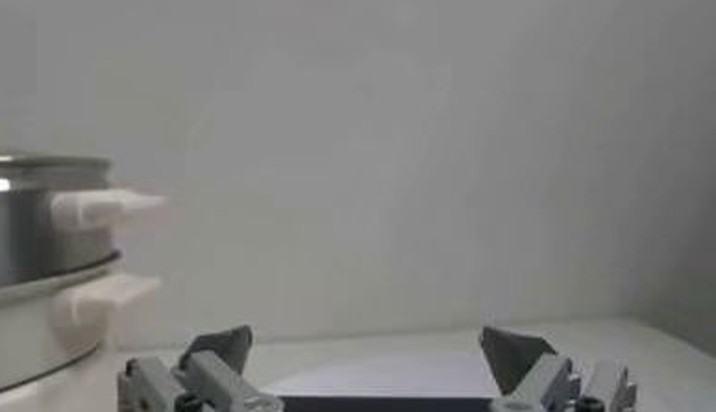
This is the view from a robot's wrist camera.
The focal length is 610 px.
Prompt: Checking: how far is the spot at (211, 15) from my camera right now in mm? Answer in JSON.
Response: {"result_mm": 707}

Prompt: Looking at this photo, would you say the spot at (489, 58) is nearer to the camera than the spot at (382, 361)? Answer in JSON.
Response: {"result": false}

Prompt: Give me the depth of the spot at (150, 185). (in mm) Answer in JSON.
Response: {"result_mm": 719}

Prompt: How far back from the lens is the spot at (158, 254) in mm? Answer in JSON.
Response: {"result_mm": 726}

